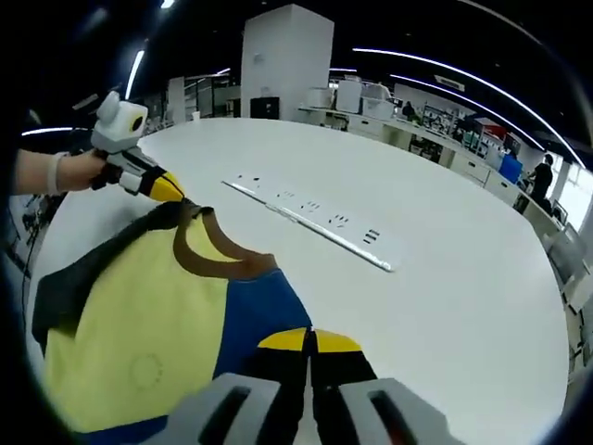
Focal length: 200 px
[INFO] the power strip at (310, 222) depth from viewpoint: 0.220 m
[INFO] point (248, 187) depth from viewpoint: 0.278 m
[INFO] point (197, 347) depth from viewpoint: 0.101 m
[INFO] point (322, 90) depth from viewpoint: 1.833 m
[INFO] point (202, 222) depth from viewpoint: 0.202 m
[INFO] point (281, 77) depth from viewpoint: 1.923 m
